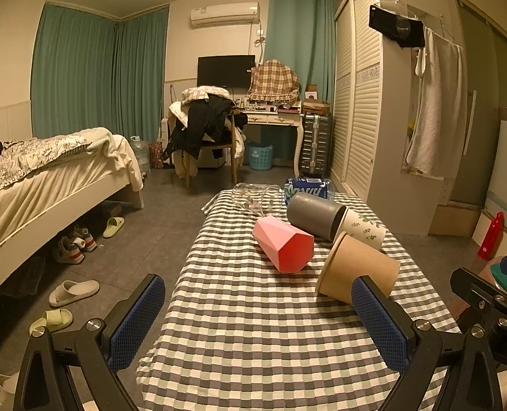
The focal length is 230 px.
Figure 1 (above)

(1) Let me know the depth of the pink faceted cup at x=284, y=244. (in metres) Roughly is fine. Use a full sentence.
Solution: The image puts the pink faceted cup at x=284, y=244 at a depth of 0.30 m.
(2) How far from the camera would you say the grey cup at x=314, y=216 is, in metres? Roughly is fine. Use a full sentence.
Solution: The image puts the grey cup at x=314, y=216 at a depth of 0.39 m.
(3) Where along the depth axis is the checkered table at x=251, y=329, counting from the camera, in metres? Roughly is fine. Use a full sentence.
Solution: The distance between the lens and the checkered table at x=251, y=329 is 0.23 m.
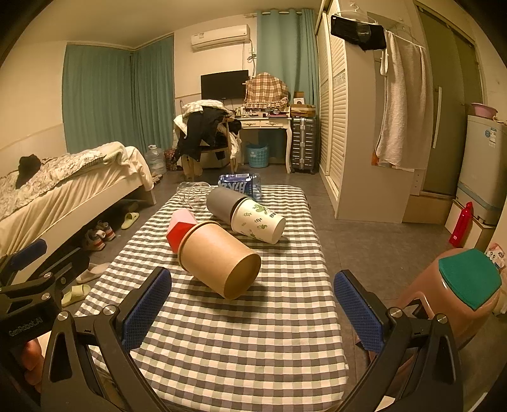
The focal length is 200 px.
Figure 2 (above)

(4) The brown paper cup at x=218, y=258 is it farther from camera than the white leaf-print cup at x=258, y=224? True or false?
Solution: false
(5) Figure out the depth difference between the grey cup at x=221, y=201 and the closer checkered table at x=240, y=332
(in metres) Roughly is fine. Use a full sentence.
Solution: Subtracting the depth of the checkered table at x=240, y=332 from that of the grey cup at x=221, y=201 gives 0.19 m.
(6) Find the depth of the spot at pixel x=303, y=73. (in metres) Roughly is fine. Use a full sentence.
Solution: The depth of the spot at pixel x=303, y=73 is 2.10 m.
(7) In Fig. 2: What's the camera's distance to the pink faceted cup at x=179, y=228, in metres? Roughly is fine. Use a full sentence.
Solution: Along the camera's viewing axis, the pink faceted cup at x=179, y=228 is 0.31 m out.
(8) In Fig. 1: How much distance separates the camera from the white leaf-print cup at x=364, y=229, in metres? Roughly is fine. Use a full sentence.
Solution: From where the picture was taken, the white leaf-print cup at x=364, y=229 is about 0.34 m away.
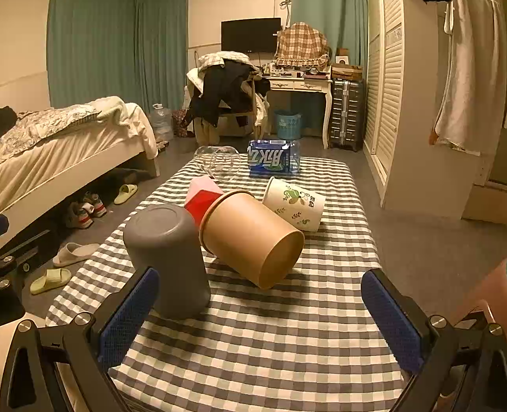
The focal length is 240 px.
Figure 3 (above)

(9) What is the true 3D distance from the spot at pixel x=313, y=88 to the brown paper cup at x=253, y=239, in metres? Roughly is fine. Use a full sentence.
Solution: The estimated distance from the brown paper cup at x=253, y=239 to the spot at pixel x=313, y=88 is 2.24 m.
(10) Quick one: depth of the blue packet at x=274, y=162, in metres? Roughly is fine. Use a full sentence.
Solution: From where the picture was taken, the blue packet at x=274, y=162 is about 0.49 m away.
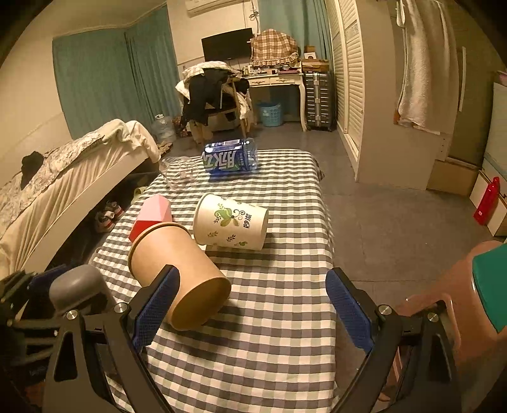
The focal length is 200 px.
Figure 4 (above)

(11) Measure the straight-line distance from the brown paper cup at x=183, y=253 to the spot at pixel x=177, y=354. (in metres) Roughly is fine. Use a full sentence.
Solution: From the brown paper cup at x=183, y=253 to the spot at pixel x=177, y=354 it is 0.11 m.
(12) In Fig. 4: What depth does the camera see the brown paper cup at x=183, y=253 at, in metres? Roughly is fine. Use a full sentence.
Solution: The depth at the brown paper cup at x=183, y=253 is 0.17 m.
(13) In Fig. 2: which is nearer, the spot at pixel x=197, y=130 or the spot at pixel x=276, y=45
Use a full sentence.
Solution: Of the spot at pixel x=276, y=45 and the spot at pixel x=197, y=130, the one nearer the lens is the spot at pixel x=197, y=130.
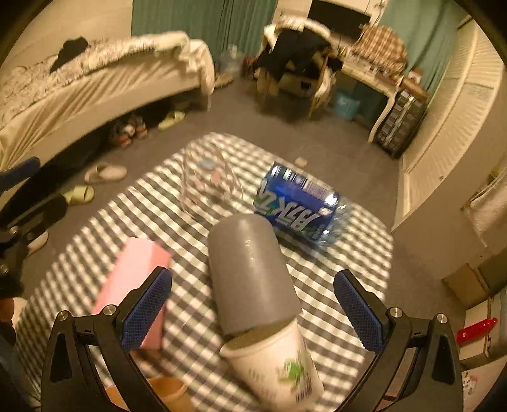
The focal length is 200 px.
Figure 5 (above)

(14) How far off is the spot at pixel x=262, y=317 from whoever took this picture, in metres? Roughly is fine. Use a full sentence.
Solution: Looking through the camera, the spot at pixel x=262, y=317 is about 0.12 m away.
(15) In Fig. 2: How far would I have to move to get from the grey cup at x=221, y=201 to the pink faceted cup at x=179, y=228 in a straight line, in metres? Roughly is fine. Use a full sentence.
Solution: The Euclidean distance from the grey cup at x=221, y=201 to the pink faceted cup at x=179, y=228 measures 0.11 m.
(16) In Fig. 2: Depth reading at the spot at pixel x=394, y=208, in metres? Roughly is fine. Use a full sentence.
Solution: Along the camera's viewing axis, the spot at pixel x=394, y=208 is 1.23 m out.
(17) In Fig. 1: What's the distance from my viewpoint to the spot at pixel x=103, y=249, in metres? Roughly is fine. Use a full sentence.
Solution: The camera is separated from the spot at pixel x=103, y=249 by 1.14 m.
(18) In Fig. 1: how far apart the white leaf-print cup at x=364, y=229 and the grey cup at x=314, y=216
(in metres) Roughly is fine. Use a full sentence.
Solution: Taking depth into account, the white leaf-print cup at x=364, y=229 and the grey cup at x=314, y=216 are 0.09 m apart.
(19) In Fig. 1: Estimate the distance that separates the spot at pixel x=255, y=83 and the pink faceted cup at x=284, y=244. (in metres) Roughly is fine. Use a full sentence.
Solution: distance from the spot at pixel x=255, y=83 to the pink faceted cup at x=284, y=244 is roughly 2.54 m
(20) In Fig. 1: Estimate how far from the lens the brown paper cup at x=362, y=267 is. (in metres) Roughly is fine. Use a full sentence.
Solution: From the lens, the brown paper cup at x=362, y=267 is about 0.23 m away.
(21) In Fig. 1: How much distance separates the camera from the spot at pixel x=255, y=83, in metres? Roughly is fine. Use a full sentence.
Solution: From the lens, the spot at pixel x=255, y=83 is about 2.38 m away.
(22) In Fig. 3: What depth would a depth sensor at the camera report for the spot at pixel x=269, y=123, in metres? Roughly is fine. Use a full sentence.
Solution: The z-distance from the camera to the spot at pixel x=269, y=123 is 2.68 m.
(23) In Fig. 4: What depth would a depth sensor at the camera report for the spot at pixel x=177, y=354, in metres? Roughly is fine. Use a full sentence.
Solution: The spot at pixel x=177, y=354 lies at roughly 0.15 m from the camera.
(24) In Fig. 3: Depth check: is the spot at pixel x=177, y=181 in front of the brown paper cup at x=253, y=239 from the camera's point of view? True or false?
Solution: false
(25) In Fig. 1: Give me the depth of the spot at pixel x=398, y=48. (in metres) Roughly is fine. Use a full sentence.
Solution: Measured from the camera, the spot at pixel x=398, y=48 is 0.90 m away.
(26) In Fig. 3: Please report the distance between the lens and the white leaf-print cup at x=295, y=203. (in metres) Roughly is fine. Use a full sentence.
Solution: Looking through the camera, the white leaf-print cup at x=295, y=203 is about 0.31 m away.
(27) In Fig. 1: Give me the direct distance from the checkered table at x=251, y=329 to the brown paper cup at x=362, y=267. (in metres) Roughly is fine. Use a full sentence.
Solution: The distance separating the checkered table at x=251, y=329 and the brown paper cup at x=362, y=267 is roughly 0.14 m.
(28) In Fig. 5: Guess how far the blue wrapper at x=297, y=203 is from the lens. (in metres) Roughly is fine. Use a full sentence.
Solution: The blue wrapper at x=297, y=203 is at a depth of 0.20 m.
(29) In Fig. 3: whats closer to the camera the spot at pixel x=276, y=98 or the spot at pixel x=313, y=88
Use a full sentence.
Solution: Between the spot at pixel x=276, y=98 and the spot at pixel x=313, y=88, the one closer to the camera is the spot at pixel x=313, y=88.
